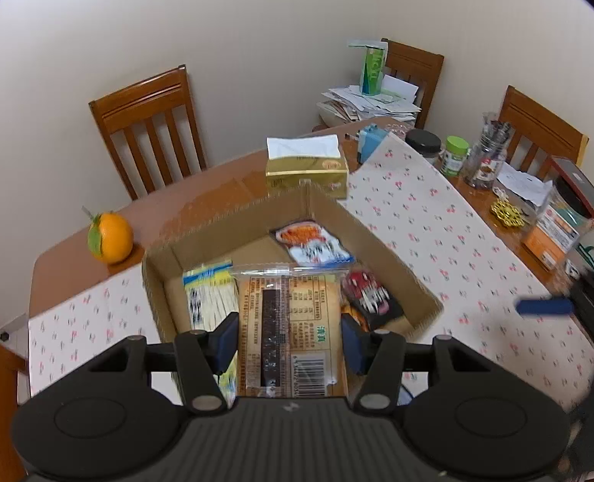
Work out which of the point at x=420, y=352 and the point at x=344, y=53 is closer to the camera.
The point at x=420, y=352 is in front.
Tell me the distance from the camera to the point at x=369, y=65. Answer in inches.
Maybe 39.2 inches.
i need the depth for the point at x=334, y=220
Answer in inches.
It's about 15.0 inches away.
